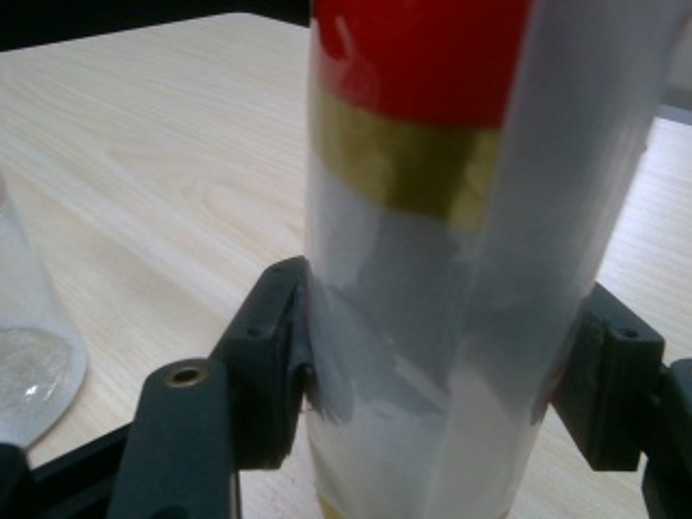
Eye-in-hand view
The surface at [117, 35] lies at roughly 22.4 inches from the camera.
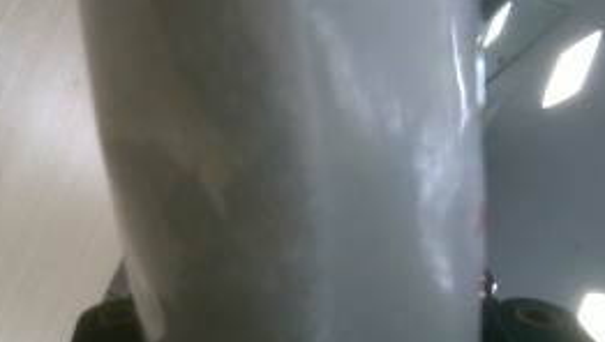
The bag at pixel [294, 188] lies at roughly 2.1 inches from the camera.
